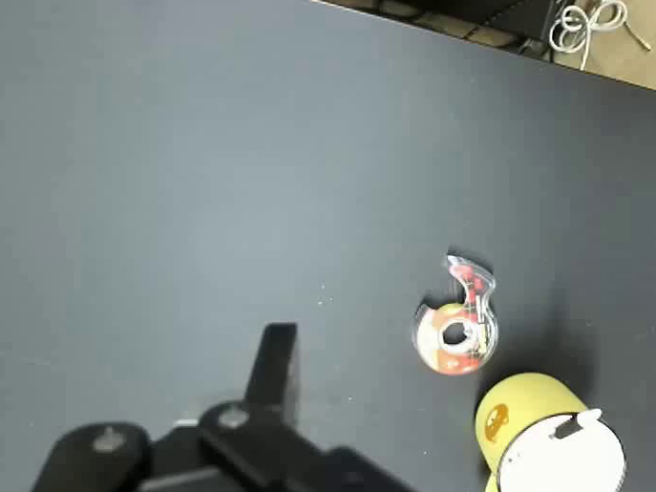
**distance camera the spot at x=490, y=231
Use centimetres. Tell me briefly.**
Estimated at 53.8 centimeters.

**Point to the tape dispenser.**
x=455, y=341

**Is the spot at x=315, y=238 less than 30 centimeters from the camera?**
no

